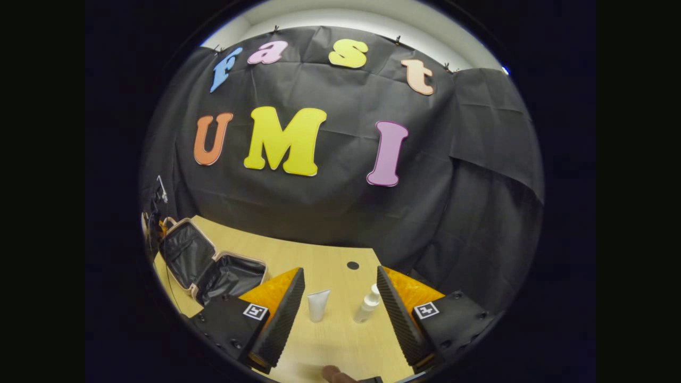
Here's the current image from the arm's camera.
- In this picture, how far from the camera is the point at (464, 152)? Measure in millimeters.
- 707 millimeters
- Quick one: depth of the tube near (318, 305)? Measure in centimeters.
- 34.3 centimeters
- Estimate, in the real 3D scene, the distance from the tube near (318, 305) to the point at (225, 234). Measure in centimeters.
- 64.5 centimeters
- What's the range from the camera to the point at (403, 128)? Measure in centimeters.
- 67.7 centimeters
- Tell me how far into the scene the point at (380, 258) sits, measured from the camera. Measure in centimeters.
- 93.6 centimeters
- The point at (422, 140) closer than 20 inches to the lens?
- no
